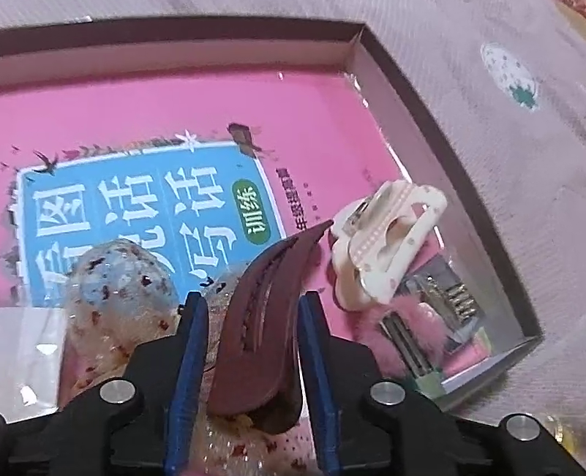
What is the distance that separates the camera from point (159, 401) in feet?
0.26

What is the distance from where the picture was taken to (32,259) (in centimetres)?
16.9

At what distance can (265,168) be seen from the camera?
0.761 feet

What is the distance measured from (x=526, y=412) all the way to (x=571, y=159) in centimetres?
22.9

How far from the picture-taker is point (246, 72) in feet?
0.87

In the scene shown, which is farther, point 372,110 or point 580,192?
point 580,192

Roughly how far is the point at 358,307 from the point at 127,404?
0.450 ft

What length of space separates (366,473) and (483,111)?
313mm

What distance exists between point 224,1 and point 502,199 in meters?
0.23

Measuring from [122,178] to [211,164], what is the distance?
0.04 metres

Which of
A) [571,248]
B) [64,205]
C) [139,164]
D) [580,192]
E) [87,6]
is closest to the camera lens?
[64,205]

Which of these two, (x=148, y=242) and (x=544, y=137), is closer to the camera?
(x=148, y=242)

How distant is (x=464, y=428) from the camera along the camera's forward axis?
0.246ft

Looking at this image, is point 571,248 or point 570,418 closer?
point 570,418

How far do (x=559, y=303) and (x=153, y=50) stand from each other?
0.970 ft

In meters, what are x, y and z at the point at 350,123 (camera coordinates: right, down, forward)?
(0.036, -0.070, 0.273)

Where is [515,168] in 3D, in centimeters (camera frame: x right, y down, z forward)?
(16.3, -4.7, 29.8)

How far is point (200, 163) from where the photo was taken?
0.22m

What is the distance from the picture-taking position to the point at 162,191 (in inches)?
8.05

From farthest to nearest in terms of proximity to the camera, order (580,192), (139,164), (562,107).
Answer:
(562,107), (580,192), (139,164)

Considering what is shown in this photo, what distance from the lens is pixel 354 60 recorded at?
29.1 cm

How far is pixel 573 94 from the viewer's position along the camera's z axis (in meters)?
0.39

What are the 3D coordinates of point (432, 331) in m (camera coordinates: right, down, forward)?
(0.061, 0.041, 0.188)
